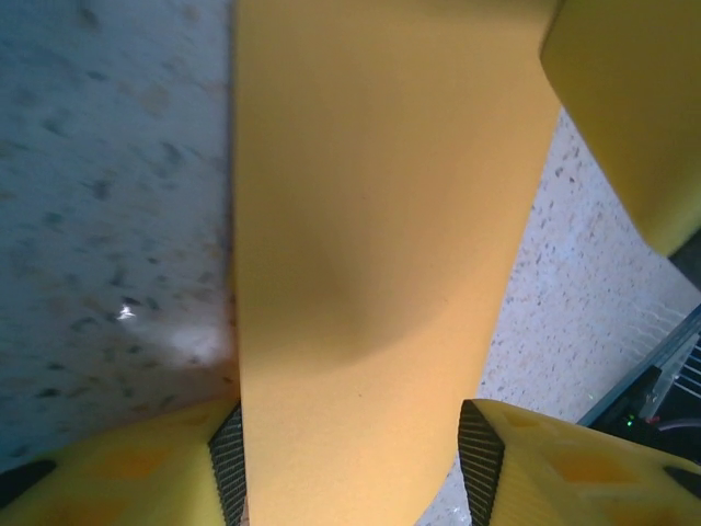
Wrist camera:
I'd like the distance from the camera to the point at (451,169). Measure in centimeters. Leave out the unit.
10.4
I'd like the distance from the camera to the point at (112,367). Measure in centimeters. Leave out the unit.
7.2
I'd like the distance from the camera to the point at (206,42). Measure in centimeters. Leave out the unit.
5.9
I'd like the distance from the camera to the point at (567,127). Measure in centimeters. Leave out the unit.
13.1
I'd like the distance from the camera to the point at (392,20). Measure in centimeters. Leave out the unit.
7.6
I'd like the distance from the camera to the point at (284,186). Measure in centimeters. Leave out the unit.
7.7
